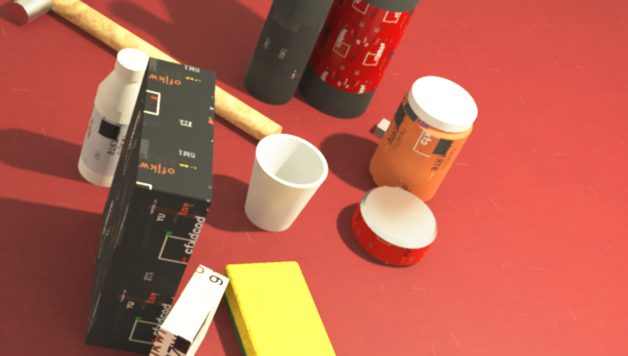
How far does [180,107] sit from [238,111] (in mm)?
297

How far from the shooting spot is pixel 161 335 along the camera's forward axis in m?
0.822

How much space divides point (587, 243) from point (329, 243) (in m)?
0.329

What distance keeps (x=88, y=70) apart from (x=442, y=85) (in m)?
0.377

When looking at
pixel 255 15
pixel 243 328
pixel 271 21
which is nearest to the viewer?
pixel 243 328

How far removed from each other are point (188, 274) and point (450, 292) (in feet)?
0.902

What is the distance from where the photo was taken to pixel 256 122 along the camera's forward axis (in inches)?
44.27

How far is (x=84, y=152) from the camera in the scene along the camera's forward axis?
3.290 feet

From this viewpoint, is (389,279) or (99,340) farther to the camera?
(389,279)

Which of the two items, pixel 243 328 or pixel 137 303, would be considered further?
pixel 243 328

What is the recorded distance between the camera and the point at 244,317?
3.033ft

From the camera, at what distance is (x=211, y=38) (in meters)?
1.243

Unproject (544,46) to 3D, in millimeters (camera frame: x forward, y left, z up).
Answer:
(1497, -327, 187)

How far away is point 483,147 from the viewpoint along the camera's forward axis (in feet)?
4.173

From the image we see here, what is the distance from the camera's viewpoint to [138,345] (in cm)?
88.3

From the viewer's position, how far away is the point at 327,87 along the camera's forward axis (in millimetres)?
1192

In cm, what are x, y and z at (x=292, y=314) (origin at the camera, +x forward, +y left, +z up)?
(94.3, 2.0, -12.2)
